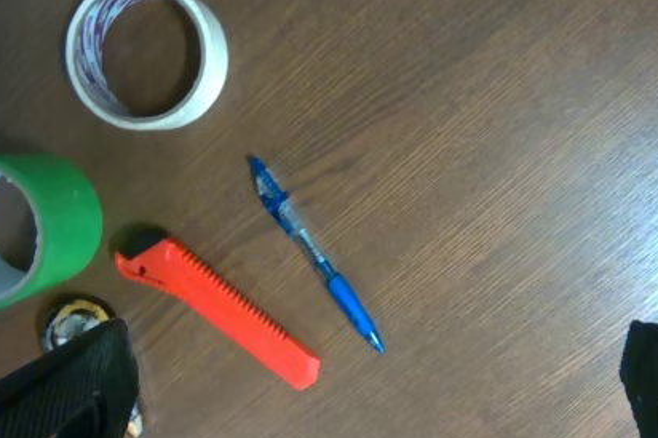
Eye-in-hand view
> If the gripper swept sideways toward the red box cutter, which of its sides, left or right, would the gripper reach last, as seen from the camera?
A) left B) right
A
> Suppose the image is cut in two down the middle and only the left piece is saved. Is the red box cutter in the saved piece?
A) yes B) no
A
